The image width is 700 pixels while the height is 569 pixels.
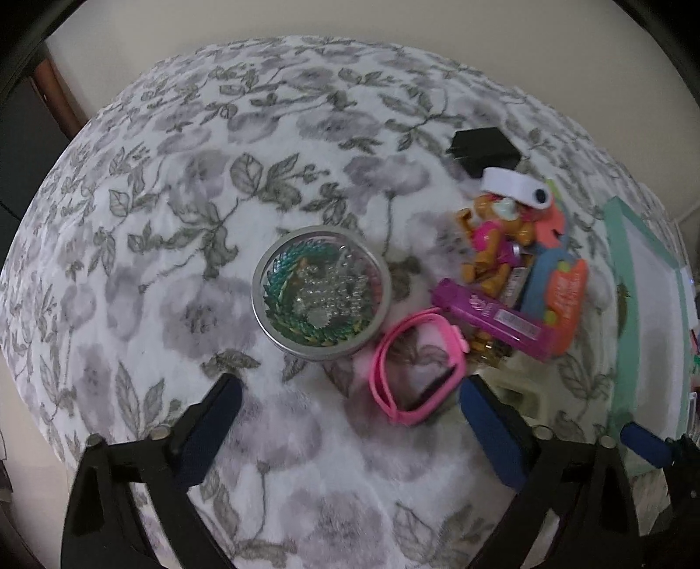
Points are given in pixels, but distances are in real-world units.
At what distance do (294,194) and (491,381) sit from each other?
17.6cm

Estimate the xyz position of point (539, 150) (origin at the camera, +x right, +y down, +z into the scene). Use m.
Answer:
(0.222, -0.175, 0.218)

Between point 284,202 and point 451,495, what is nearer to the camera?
point 451,495

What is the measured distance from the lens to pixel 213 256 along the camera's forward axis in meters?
0.165

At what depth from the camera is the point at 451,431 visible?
0.454 feet

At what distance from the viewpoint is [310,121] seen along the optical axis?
209 mm

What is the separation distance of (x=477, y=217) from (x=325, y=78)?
0.243 m

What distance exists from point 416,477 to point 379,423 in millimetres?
43

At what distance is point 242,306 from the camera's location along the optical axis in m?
0.156

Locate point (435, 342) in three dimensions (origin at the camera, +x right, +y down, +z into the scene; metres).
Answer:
(0.052, 0.025, 0.154)

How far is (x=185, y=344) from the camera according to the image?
147mm

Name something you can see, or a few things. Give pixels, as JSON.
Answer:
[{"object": "pink band", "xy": [416, 363]}]

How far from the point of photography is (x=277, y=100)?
0.725 feet

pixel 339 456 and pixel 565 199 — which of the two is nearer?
pixel 339 456

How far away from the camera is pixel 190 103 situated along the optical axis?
0.229 metres

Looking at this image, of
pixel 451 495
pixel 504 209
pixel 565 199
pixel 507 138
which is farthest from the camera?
pixel 565 199

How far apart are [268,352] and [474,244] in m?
0.142

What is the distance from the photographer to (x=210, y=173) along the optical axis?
18.7 cm
